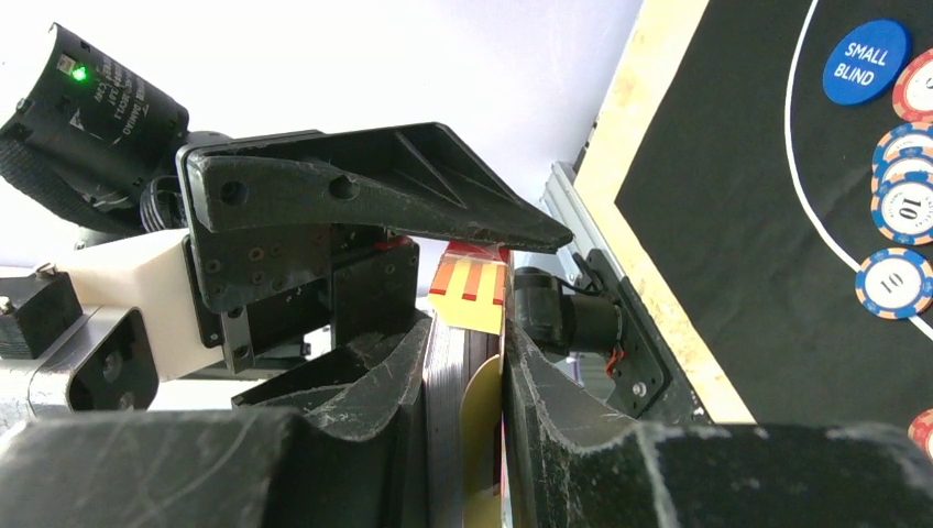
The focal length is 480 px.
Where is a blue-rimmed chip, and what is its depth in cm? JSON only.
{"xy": [896, 272], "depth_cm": 26.3}
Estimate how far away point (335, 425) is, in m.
0.070
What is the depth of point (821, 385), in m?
0.304
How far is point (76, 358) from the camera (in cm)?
13.5
